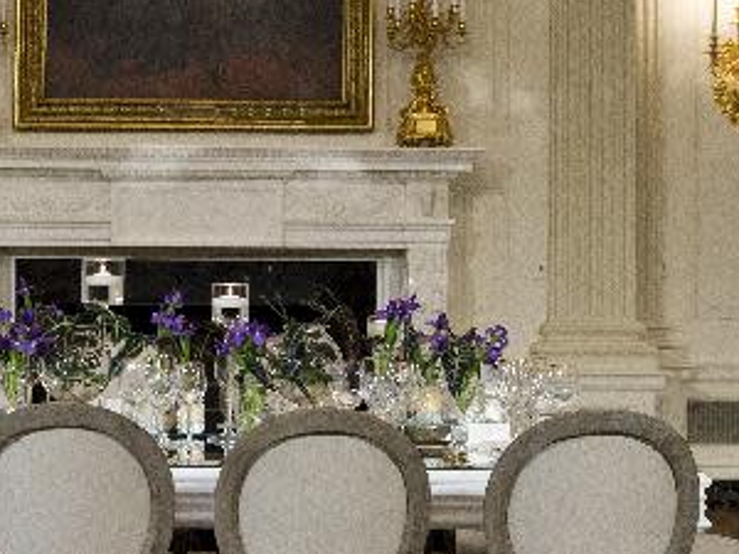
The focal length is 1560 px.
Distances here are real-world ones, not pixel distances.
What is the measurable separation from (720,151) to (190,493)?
4.36m

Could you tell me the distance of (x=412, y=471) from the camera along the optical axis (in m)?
3.03

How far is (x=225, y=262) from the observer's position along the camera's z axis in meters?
6.77

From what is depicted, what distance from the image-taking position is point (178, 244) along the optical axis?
263 inches

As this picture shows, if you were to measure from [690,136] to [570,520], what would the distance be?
4.33 meters

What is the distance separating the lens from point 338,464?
3.02 metres

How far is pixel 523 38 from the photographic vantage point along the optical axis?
22.9 ft

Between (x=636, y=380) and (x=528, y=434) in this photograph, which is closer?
(x=528, y=434)

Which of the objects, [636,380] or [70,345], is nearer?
[70,345]

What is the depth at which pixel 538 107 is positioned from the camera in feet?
22.9

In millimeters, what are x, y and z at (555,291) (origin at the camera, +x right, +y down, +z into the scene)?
(800, 62, 6952)

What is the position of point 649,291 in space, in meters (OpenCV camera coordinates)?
(1.23, 0.06, 7.16)

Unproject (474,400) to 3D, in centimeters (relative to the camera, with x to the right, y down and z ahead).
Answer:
(26, 32, 409)

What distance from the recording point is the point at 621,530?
312cm

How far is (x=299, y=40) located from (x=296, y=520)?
160 inches

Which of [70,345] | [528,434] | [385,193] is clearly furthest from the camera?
[385,193]

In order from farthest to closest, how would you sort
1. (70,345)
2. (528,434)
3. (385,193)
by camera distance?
(385,193) → (70,345) → (528,434)

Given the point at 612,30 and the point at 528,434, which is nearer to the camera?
the point at 528,434

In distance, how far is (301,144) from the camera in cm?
683

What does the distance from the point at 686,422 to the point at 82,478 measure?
466 cm

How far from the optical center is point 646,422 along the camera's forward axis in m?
3.09

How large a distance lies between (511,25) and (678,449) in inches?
162

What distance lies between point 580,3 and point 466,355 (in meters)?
3.41
